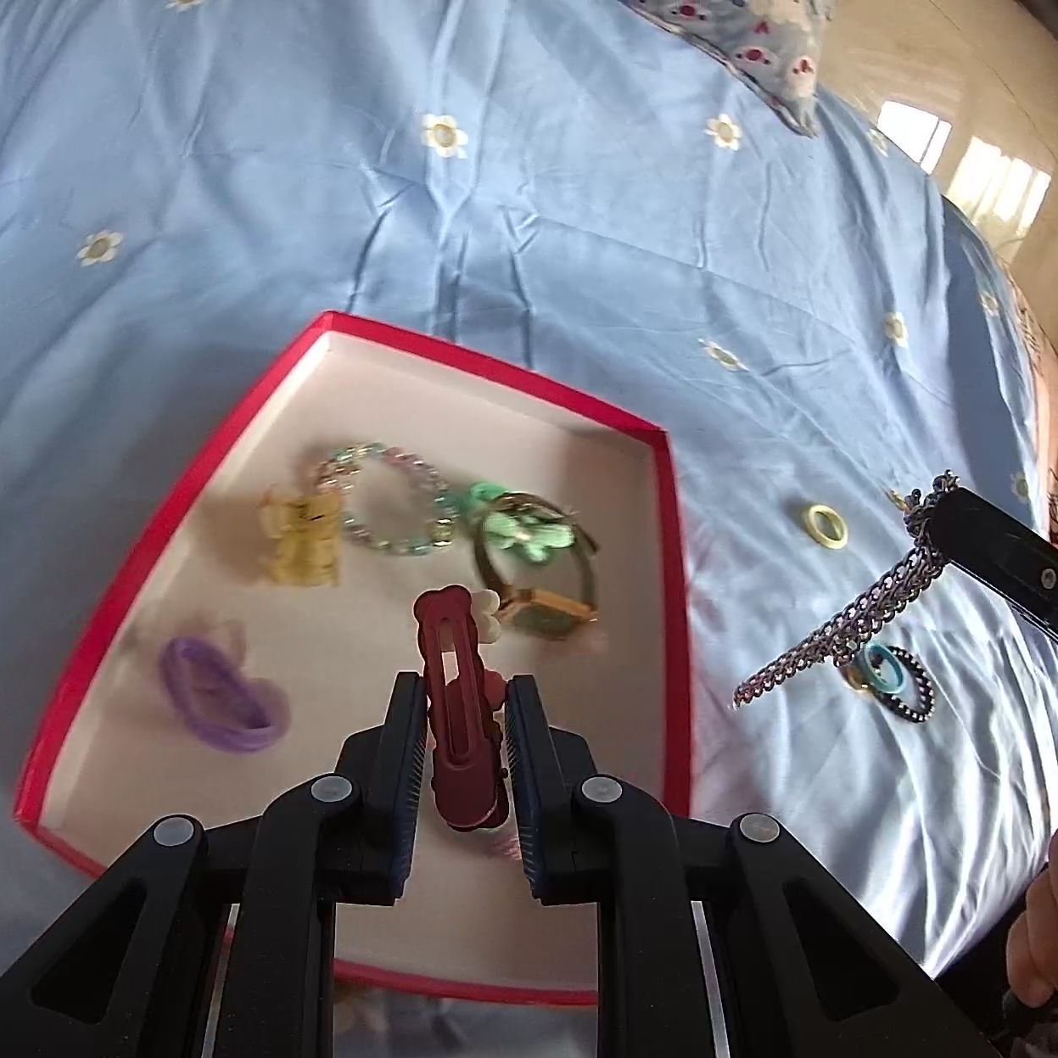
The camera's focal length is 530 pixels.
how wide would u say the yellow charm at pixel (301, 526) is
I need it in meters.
~0.025 meters

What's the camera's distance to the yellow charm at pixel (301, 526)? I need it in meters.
~0.187 meters

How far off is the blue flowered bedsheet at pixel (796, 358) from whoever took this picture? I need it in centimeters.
~45.0 centimeters

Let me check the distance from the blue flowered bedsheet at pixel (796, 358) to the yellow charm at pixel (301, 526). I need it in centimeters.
~53.2 centimeters

